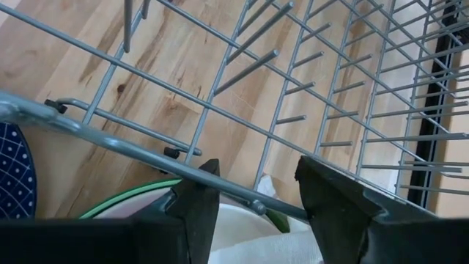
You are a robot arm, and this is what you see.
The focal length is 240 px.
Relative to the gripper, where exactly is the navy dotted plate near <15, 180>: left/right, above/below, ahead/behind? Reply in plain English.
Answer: To bring the fingertips to the navy dotted plate near <15, 180>, the gripper must move 15.9 cm left, 3.1 cm down and 4.2 cm forward.
